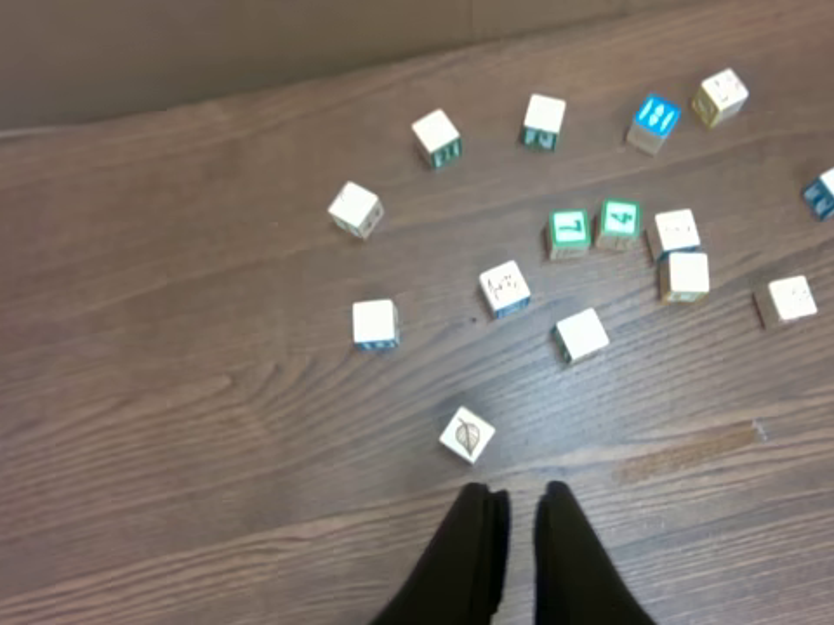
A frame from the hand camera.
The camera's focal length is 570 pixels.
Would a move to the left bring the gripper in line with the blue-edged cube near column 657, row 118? no
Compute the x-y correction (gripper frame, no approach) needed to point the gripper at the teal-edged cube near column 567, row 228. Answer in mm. Move the gripper 51 millimetres to the right and 63 millimetres down.
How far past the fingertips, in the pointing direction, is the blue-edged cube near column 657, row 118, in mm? Around 424 millimetres forward.
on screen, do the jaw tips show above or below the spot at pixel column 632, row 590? In the 2D image, the jaw tips are above the spot at pixel column 632, row 590.
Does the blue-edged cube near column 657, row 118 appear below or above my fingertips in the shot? The blue-edged cube near column 657, row 118 appears above the fingertips in the shot.
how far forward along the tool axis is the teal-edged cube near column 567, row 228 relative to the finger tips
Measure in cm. About 35.7 centimetres, forward only.
